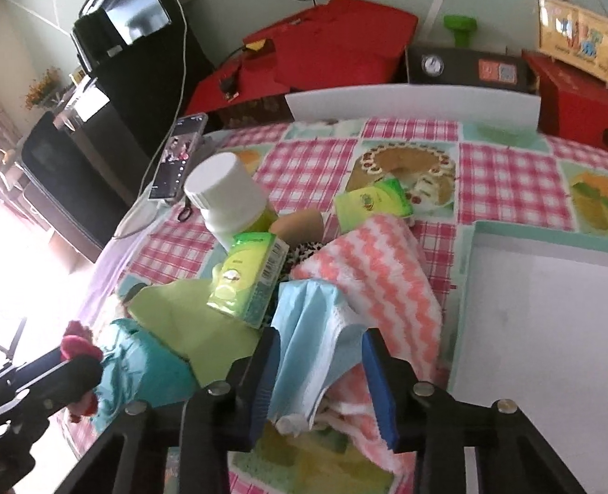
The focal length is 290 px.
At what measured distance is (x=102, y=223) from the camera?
0.609 meters

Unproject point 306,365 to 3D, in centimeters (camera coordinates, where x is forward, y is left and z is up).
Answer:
(14.0, -0.1, -6.2)

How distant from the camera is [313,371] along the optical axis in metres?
0.136

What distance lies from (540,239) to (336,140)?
10.56 inches

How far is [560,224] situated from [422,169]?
6.15 inches

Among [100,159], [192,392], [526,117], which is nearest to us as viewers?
[192,392]

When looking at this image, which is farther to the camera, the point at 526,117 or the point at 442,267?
the point at 526,117

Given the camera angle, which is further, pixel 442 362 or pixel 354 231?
pixel 354 231

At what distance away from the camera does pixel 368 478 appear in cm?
13.2

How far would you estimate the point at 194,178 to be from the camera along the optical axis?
0.213 m

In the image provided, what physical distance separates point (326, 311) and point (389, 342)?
3.7 cm

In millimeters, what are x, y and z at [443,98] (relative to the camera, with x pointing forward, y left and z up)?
(327, -192, 213)

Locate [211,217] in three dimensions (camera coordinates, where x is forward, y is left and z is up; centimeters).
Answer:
(22.0, 7.4, 2.4)

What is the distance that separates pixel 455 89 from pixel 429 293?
317mm

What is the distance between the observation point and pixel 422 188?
261 millimetres

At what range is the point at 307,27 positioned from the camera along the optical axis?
38.1cm

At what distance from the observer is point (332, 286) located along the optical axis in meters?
0.147

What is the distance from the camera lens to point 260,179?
356 mm

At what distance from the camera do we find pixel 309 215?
0.751 feet

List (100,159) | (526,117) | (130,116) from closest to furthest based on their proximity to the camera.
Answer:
(526,117) → (130,116) → (100,159)

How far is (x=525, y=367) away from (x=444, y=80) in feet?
1.186

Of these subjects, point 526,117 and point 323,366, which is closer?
point 323,366

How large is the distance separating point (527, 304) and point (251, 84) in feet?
1.890
